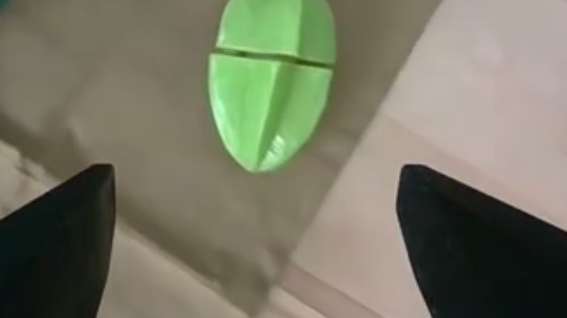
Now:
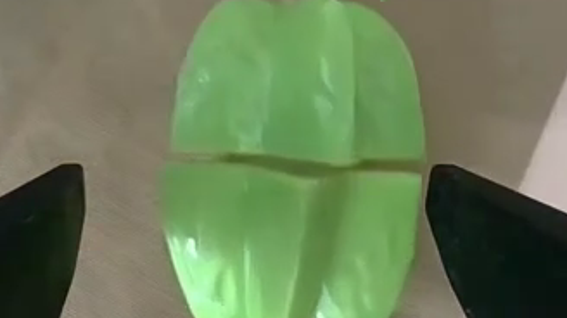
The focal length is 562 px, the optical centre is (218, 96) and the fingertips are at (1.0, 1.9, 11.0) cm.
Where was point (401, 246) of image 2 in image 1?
[318, 104]
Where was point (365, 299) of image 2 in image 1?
[298, 129]
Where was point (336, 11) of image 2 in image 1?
out of view
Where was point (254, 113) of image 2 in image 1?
[254, 33]
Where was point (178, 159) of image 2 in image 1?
[215, 55]
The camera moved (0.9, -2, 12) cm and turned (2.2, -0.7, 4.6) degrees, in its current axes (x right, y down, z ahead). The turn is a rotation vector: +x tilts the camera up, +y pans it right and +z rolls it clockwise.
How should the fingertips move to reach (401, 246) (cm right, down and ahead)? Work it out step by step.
In image 1: (318, 104)
Lens distortion: small
Without the rotation = (318, 104) rotated by (-2.2, 0.7, -4.6) degrees = (326, 117)
Disparity in y = 117 - 246 = -129 px
Pixels from centre = 117 - 96 = 21 px
Depth = (focal length × move down - pixels from centre × move ahead) / disparity = (562 × (-2) - 21 × 12) / (-129) = (-1124 - 252) / (-129) = -1376 / (-129) = 10.7 cm
Right of the camera = (x - centre x) × depth / focal length = (401 - 218) × 10.7 / 562 = 3.5 cm
Down from the camera = (y - centre y) × depth / focal length = (246 - 96) × 10.7 / 562 = 2.9 cm
From the fingertips = (right, down, depth) - fingertips = (3.5, 2.9, 10.7) - (1.0, 1.9, 11.0) = (2.5, 1.0, -0.3) cm
Between the fingers? maybe
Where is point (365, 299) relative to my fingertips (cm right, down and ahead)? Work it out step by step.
In image 1: (298, 129)
Lens distortion: small
Without the rotation = (298, 129) rotated by (-2.2, 0.7, -4.6) degrees = (309, 144)
Disparity in y = 144 - 299 = -155 px
Pixels from centre = 144 - 96 = 48 px
Depth = (focal length × move down - pixels from centre × move ahead) / disparity = (562 × (-2) - 48 × 12) / (-155) = (-1124 - 576) / (-155) = -1700 / (-155) = 11.0 cm
Right of the camera = (x - centre x) × depth / focal length = (365 - 218) × 11.0 / 562 = 2.9 cm
Down from the camera = (y - centre y) × depth / focal length = (299 - 96) × 11.0 / 562 = 4.0 cm
From the fingertips = (right, down, depth) - fingertips = (2.9, 4.0, 11.0) - (1.0, 1.9, 11.0) = (1.9, 2.1, 0.0) cm
Between the fingers? no
